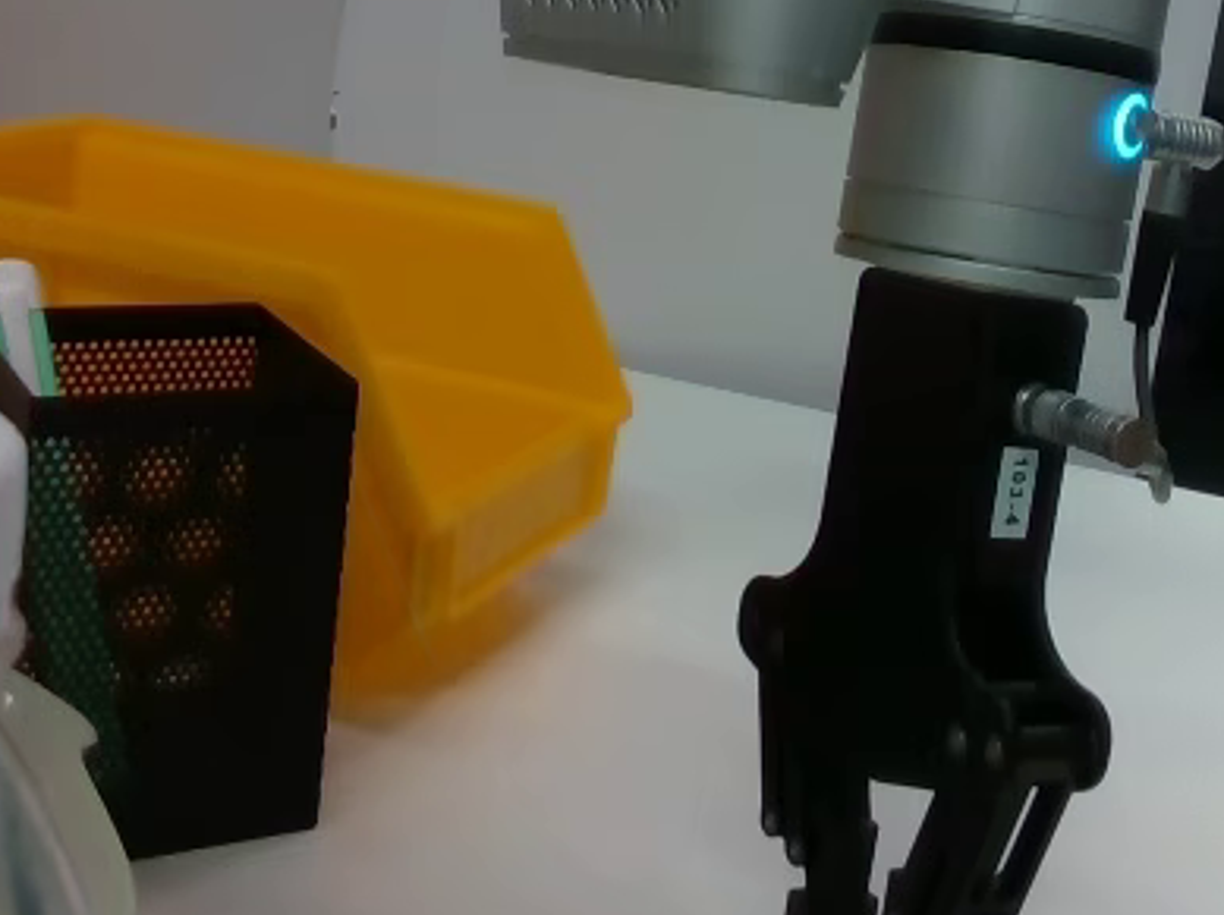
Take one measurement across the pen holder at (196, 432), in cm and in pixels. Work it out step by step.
True size: about 12.8 cm
Edges: (156, 310), (171, 850)
Size in pixels = sqrt((171 - 156)^2 + (850 - 310)^2) = 540 px
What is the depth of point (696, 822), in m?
0.48
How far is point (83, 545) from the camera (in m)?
0.40
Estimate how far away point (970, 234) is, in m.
0.34
